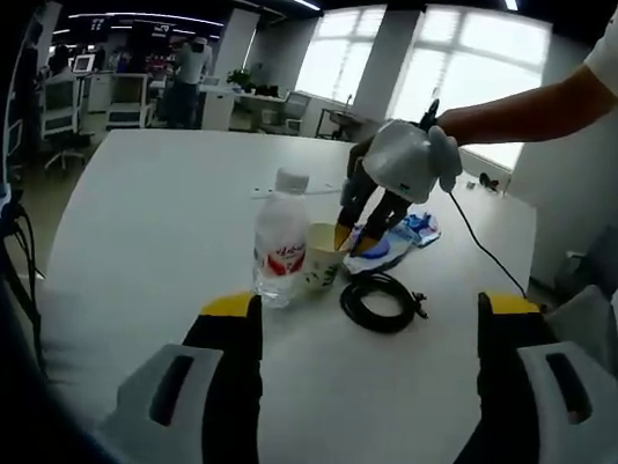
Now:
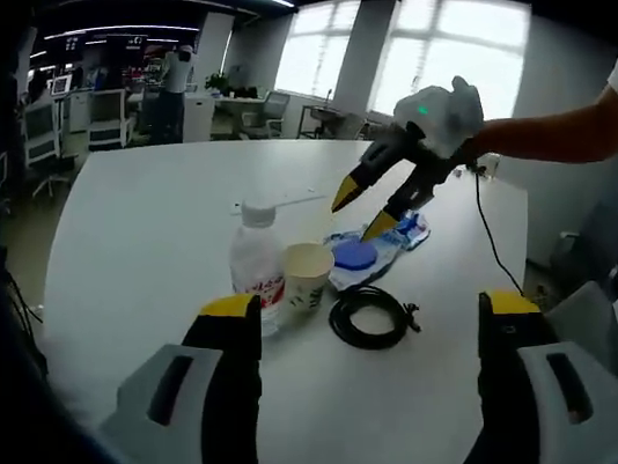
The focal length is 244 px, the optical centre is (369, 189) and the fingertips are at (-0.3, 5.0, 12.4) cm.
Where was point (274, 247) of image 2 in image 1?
[302, 216]
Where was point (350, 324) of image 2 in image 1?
[361, 305]
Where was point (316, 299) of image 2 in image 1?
[330, 277]
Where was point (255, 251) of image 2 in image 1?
[283, 217]
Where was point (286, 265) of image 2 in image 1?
[308, 238]
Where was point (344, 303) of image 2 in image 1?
[355, 286]
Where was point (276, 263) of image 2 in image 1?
[300, 232]
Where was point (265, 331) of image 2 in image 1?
[279, 302]
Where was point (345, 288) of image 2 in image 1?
[358, 272]
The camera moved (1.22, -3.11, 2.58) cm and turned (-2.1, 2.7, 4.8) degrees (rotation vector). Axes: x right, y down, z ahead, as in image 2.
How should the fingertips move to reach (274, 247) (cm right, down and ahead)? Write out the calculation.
Same point in image 1: (302, 216)
Lens distortion: too large to triangulate
Estimated depth ~ 21.5 cm
Right of the camera ~ -9.0 cm
Down from the camera ~ 5.5 cm
From the fingertips = (right, down, depth) - fingertips = (-9.0, 5.5, 21.5) - (-0.3, 5.0, 12.4) = (-8.7, 0.5, 9.1) cm
Between the fingers? no
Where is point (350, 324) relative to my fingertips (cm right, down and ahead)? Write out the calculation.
Same point in image 1: (361, 305)
Lens distortion: too large to triangulate
Estimated depth ~ 28.6 cm
Right of the camera ~ -2.6 cm
Down from the camera ~ 17.9 cm
From the fingertips = (right, down, depth) - fingertips = (-2.6, 17.9, 28.6) - (-0.3, 5.0, 12.4) = (-2.3, 12.9, 16.2) cm
Between the fingers? no
